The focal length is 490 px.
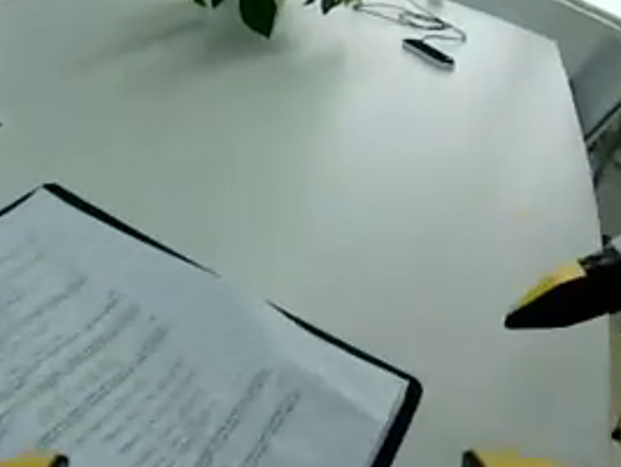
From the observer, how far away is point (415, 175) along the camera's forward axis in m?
0.486

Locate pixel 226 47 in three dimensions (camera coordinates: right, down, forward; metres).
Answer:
(-0.123, -0.282, 0.697)

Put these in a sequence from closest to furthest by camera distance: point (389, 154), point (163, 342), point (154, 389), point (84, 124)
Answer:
point (154, 389)
point (163, 342)
point (84, 124)
point (389, 154)

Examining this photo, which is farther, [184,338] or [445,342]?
[445,342]

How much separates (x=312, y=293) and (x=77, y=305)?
152mm

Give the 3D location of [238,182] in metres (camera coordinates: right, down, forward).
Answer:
(-0.061, -0.044, 0.415)

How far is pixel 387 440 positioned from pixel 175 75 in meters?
0.503

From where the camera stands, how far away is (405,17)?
1155 millimetres

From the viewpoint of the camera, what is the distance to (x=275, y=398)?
0.789ft

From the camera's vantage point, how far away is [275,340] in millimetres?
269

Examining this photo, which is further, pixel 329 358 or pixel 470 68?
pixel 470 68

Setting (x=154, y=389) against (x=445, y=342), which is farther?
(x=445, y=342)

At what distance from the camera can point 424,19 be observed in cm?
117.7

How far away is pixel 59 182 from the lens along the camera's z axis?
36.5 cm

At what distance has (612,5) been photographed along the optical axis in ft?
5.826

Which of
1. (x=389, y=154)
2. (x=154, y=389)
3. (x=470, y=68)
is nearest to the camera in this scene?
(x=154, y=389)

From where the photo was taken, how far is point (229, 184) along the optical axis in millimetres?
409

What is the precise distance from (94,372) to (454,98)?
644 mm

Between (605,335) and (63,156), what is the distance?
0.493m

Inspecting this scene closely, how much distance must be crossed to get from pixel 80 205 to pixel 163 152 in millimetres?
108

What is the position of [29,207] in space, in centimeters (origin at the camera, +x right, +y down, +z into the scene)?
(-21.0, -2.0, 32.5)

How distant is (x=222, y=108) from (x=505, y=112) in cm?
45.4

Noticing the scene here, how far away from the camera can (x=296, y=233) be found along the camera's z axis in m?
0.375
